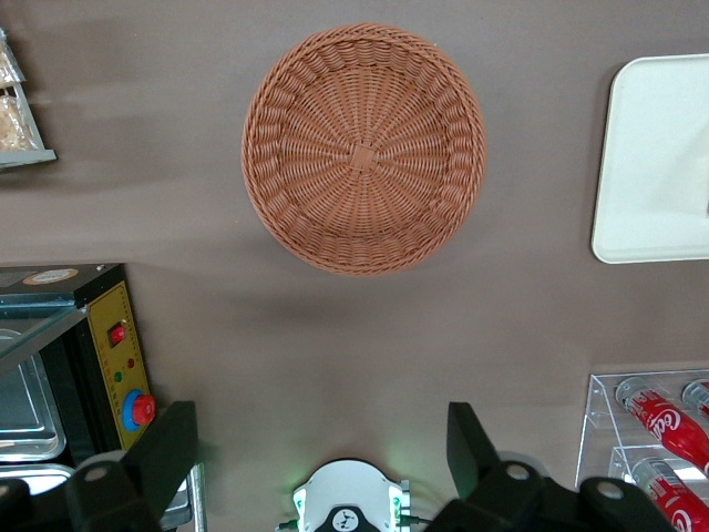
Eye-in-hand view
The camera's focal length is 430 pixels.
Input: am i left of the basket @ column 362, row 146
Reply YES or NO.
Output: YES
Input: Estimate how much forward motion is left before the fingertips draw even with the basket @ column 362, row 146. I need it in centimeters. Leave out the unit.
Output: 41.5
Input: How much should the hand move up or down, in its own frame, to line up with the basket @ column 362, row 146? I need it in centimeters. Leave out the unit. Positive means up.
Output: 14.5
